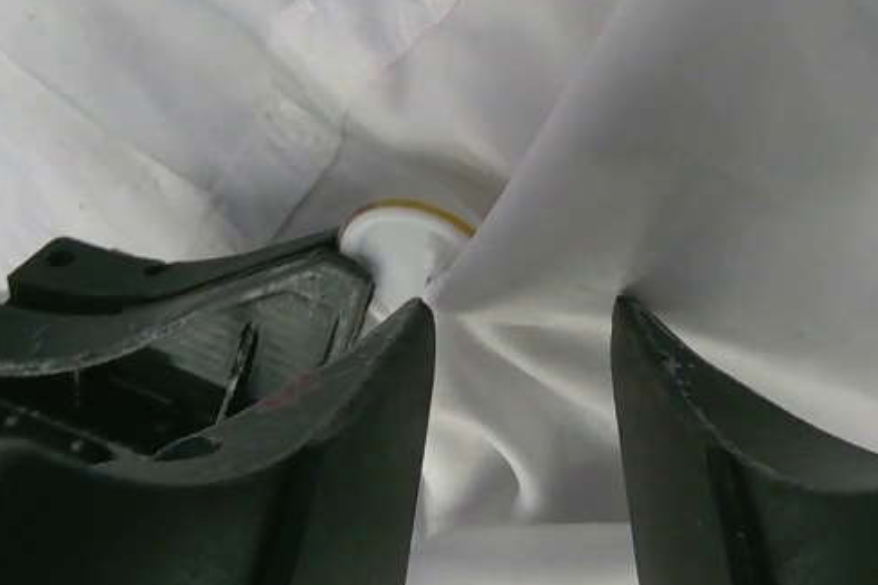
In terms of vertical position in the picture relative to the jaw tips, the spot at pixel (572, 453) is further down.
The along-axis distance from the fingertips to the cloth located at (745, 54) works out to 1.7 cm.
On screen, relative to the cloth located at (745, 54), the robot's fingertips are lower.
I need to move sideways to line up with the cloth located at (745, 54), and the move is 3.9 cm to the right.
